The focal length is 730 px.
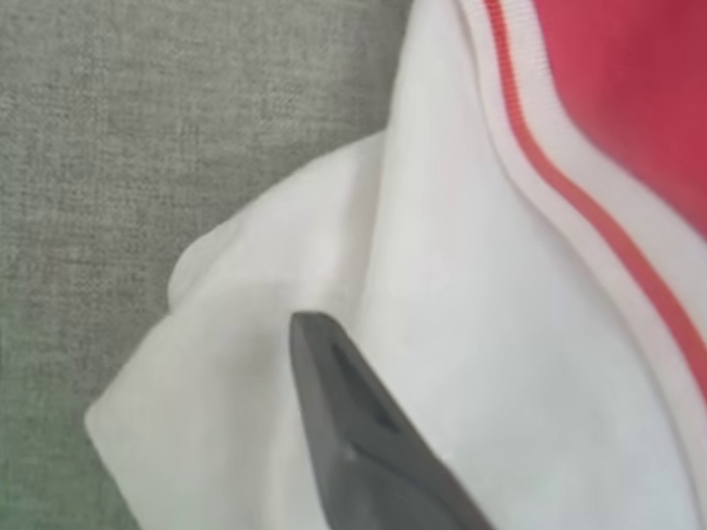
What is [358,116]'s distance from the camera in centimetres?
15.6

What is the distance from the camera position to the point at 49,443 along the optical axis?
12.5 cm

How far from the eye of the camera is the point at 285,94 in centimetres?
15.0

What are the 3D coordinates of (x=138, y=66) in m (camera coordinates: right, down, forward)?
(-0.042, -0.040, 0.138)

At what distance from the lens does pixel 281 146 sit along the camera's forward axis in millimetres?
148

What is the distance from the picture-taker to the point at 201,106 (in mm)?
142

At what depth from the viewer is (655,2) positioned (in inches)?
5.98

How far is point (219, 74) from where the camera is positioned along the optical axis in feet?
0.47

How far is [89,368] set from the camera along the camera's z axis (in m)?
0.13

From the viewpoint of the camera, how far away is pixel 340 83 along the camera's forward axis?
0.510 feet

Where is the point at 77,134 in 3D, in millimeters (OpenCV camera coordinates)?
(-52, -25, 132)
